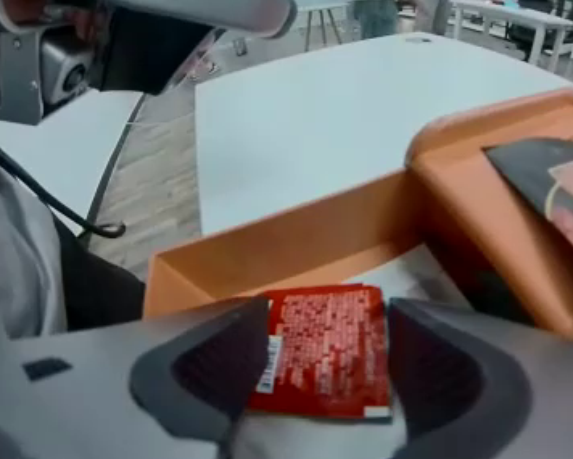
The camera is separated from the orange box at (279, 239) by 4 inches.
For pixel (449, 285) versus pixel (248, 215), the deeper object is pixel (248, 215).
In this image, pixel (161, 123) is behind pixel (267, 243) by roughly 87 inches.
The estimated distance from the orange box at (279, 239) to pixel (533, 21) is 83 inches.
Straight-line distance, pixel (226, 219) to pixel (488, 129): 7 inches.
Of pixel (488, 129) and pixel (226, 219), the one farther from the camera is pixel (226, 219).
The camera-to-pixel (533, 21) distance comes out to 27 inches.
